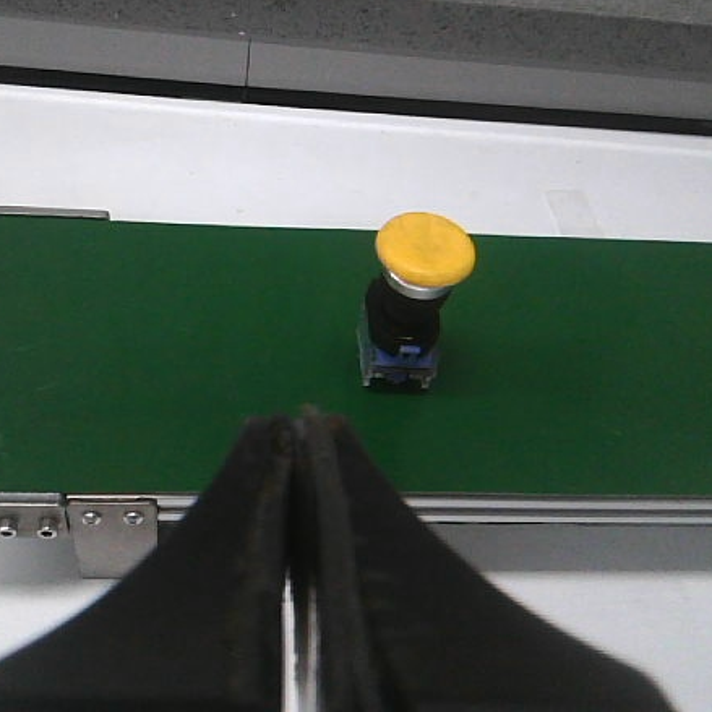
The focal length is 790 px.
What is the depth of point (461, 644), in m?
0.064
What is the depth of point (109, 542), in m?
0.320
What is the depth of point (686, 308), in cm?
39.5
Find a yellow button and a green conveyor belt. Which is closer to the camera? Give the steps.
Yellow button: pixel (422, 245), depth ≈ 29.6 cm
Green conveyor belt: pixel (86, 356), depth ≈ 34.3 cm
Depths: 29.6 < 34.3
Closer: yellow button
